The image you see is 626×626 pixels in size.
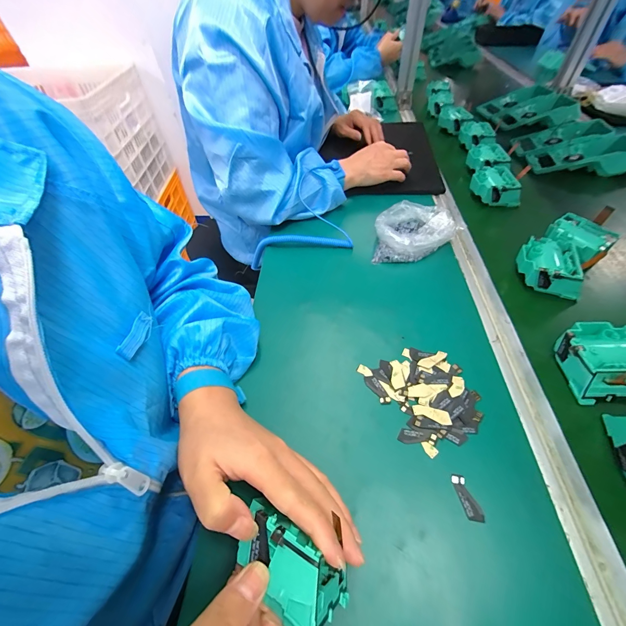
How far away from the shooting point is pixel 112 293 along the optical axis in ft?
0.738

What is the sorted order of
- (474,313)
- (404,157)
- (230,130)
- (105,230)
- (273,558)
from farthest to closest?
(404,157) > (230,130) > (474,313) > (105,230) > (273,558)

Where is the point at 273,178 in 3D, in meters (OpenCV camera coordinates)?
(-0.063, -0.218, 0.479)

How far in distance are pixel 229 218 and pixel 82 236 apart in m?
0.446

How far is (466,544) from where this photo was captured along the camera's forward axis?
23.9 cm

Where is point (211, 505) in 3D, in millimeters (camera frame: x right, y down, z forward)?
(-63, 120, 184)

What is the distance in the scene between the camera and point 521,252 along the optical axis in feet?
1.390

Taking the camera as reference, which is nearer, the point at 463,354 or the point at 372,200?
the point at 463,354

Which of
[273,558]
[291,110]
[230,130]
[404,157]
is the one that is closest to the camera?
[273,558]

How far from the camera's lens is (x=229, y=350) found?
0.323m

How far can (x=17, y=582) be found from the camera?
0.141 metres

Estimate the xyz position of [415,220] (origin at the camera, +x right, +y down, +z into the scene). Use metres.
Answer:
(0.175, -0.159, 0.507)

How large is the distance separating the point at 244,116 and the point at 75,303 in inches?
14.52

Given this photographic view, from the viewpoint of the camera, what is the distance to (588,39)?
953mm

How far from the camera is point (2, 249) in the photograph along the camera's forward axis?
14.2 centimetres

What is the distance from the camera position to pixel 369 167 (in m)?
0.550

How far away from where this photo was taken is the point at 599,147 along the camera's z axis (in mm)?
619

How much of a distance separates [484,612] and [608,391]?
241 millimetres

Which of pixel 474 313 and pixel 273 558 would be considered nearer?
pixel 273 558

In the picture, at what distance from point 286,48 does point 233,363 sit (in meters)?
0.451

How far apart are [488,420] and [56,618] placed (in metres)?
0.343

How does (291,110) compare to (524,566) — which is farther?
(291,110)

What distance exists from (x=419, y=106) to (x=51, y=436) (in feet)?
4.812
